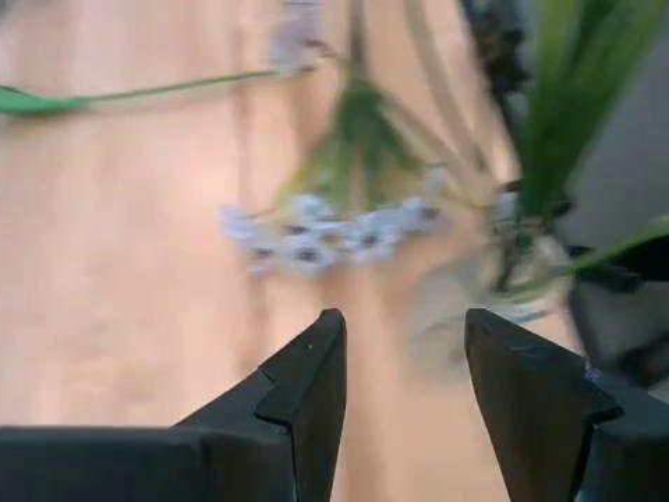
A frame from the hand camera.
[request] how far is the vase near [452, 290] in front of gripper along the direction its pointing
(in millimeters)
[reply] 219 mm more.
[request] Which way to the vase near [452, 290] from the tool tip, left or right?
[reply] The answer is right.
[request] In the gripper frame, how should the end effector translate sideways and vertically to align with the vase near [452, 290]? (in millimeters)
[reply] The gripper should go 58 mm to the right and 88 mm down.
